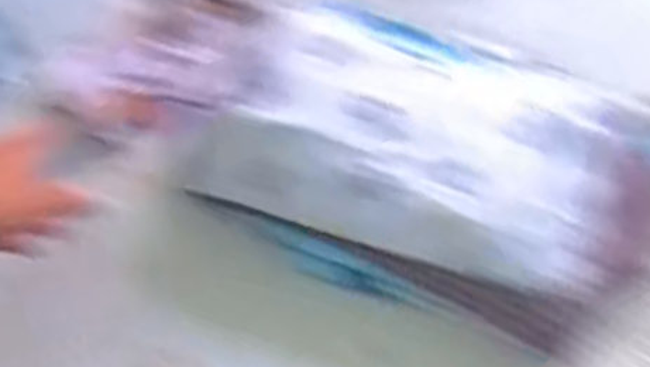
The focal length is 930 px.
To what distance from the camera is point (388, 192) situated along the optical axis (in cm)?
78.6

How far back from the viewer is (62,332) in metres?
0.817

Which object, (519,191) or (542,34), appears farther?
(542,34)

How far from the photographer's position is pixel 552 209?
0.760 metres

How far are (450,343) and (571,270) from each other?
0.116 m

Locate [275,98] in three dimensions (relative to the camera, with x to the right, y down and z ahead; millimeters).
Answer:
(-45, -78, 854)

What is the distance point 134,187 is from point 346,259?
23.4 cm

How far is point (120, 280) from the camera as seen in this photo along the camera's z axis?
2.724 ft

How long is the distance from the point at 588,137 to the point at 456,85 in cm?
12.6

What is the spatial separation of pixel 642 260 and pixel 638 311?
0.147 feet

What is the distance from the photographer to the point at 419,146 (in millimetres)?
784

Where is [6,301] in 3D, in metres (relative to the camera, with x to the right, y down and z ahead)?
(-0.275, 0.102, 0.821)

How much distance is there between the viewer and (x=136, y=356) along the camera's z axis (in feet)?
2.654

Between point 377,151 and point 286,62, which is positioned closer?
point 377,151

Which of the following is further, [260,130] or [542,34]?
[542,34]

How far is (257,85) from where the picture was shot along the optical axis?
0.910 meters

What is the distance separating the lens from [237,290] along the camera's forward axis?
81.8 cm

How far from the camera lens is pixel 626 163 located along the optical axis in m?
0.803

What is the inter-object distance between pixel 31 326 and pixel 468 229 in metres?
0.385

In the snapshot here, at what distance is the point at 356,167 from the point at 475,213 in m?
0.107

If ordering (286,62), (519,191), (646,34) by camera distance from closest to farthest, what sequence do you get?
(519,191) < (286,62) < (646,34)

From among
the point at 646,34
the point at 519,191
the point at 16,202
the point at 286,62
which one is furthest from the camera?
the point at 646,34

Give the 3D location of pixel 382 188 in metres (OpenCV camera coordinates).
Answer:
(0.049, 0.004, 0.785)
